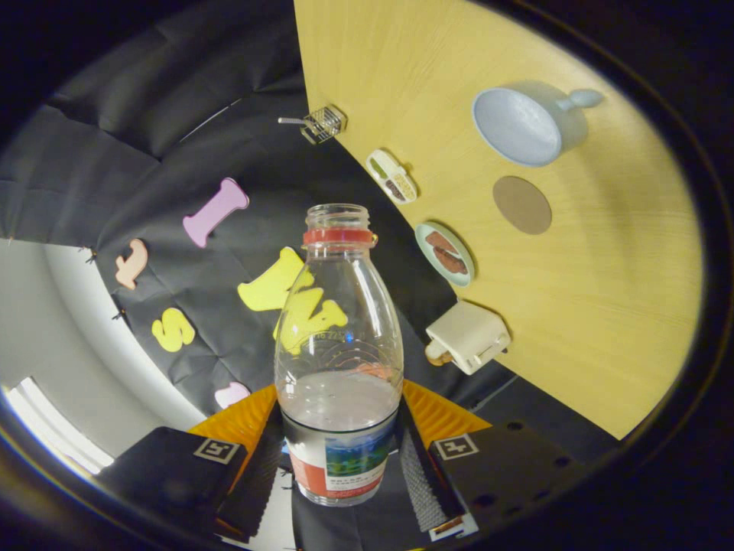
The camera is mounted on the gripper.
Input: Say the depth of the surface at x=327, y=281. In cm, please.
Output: 9.9 cm
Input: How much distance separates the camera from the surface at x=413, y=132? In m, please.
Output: 0.343 m
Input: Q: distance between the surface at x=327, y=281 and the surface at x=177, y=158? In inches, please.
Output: 44.4 in
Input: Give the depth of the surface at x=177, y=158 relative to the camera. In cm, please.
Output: 70.7 cm
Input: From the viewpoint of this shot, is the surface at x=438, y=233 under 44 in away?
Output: yes
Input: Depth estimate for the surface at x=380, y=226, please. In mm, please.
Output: 784 mm
